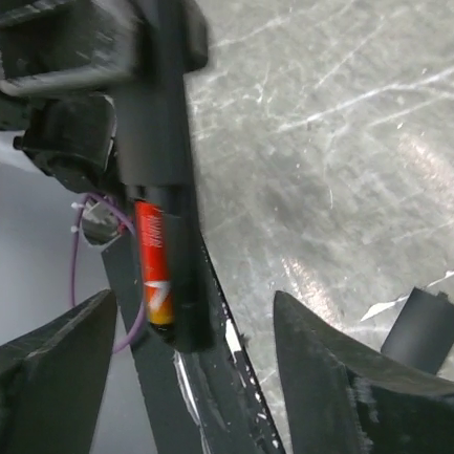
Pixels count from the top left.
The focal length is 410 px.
Input: Figure out the distance from the fingertips to the red-orange battery seen at column 150, row 219. (Unit: millimeters) Just the number.
Output: 35
